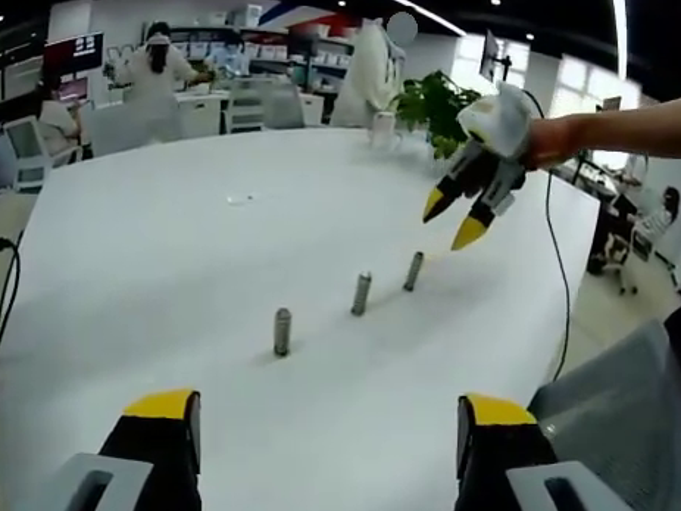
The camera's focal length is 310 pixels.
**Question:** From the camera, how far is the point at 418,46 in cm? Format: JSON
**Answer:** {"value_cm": 519.9}

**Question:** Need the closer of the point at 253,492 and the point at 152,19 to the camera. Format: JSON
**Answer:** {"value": "point at 253,492"}

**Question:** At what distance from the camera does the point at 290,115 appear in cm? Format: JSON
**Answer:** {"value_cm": 255.6}

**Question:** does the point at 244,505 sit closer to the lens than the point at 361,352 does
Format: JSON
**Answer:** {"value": true}

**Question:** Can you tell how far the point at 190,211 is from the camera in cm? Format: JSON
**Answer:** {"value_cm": 53.2}

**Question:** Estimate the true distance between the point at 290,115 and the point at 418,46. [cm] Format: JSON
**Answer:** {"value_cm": 450.9}

